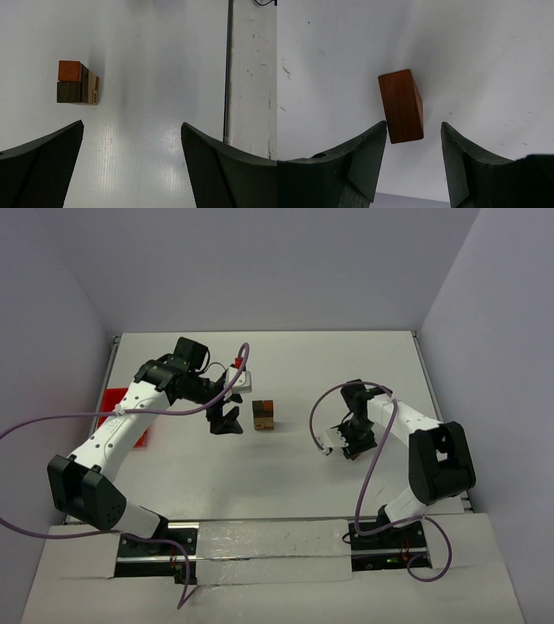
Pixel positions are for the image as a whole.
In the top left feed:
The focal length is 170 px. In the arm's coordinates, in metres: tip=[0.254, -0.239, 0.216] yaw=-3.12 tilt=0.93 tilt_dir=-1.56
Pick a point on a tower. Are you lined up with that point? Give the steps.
Tower: pixel (78, 82)
Going straight down, the gripper lands at: (134, 118)
Gap right in the image ≈ -0.081 m
Gap up in the image ≈ 0.054 m
Image right, in the arm's axes = (cos(yaw), sin(yaw)) = (cos(-3.12), sin(-3.12)) = (-1.000, -0.022)
Image up, in the arm's axes = (-sin(yaw), cos(yaw)) = (0.022, -1.000)
Move = gap right × image right + gap up × image up = -0.081 × (-1.000, -0.022) + 0.054 × (0.022, -1.000) = (0.082, -0.052) m
Goal = tip + move = (0.254, -0.239) + (0.082, -0.052) = (0.336, -0.291) m
Length of the move = √(0.082² + (-0.052)²) = 0.097 m
Lined up (within 0.02 m)? 0.097 ≥ 0.02, so no
